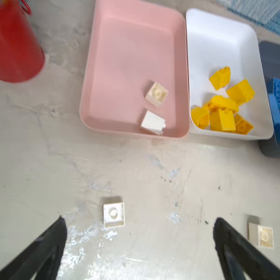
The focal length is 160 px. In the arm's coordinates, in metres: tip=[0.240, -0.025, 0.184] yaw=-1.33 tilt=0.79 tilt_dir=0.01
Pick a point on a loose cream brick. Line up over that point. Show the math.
Loose cream brick: pixel (114, 215)
Where the gripper would land: (113, 200)
Gap right in the picture ≈ 0.001 m
Gap up in the picture ≈ -0.019 m
Picture right, in the arm's axes = (cos(yaw), sin(yaw)) = (cos(-1.33), sin(-1.33)) = (0.238, -0.971)
Picture up, in the arm's axes = (-sin(yaw), cos(yaw)) = (0.971, 0.238)
Move = gap right × picture right + gap up × picture up = 0.001 × (0.238, -0.971) + (-0.019) × (0.971, 0.238) = (-0.018, -0.005) m
New position = tip + move = (0.240, -0.025) + (-0.018, -0.005) = (0.222, -0.030) m
Length of the move = √((-0.018)² + (-0.005)²) = 0.019 m
Lined up already (within 0.02 m)? 0.019 < 0.02, so yes
